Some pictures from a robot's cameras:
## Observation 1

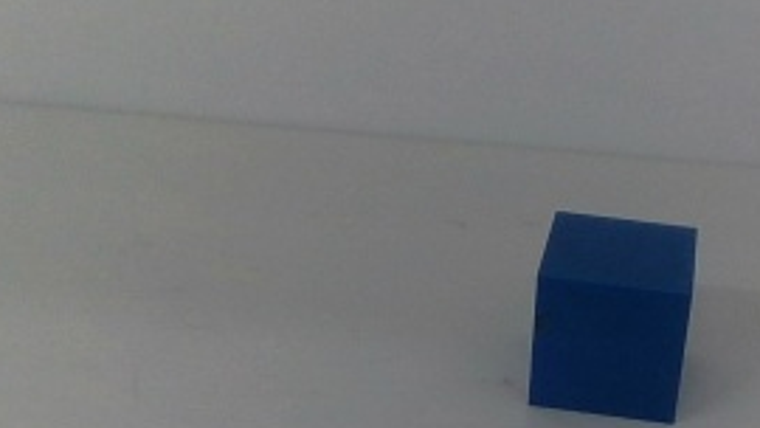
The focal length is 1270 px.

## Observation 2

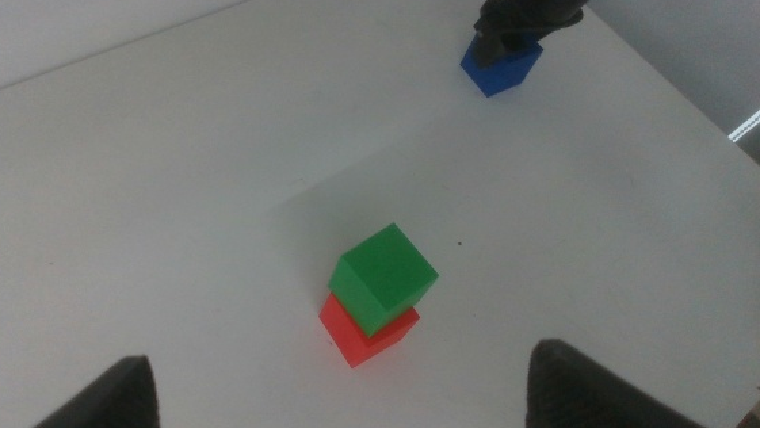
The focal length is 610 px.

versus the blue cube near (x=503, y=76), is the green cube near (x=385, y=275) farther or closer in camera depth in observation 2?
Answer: closer
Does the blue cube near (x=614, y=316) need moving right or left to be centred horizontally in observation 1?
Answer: left
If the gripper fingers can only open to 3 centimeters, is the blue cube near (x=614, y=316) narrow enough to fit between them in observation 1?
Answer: no
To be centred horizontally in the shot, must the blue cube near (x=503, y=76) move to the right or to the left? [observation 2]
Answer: left
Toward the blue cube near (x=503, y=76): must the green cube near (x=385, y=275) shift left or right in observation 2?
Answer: right
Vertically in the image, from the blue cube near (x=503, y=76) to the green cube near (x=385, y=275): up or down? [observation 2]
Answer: down
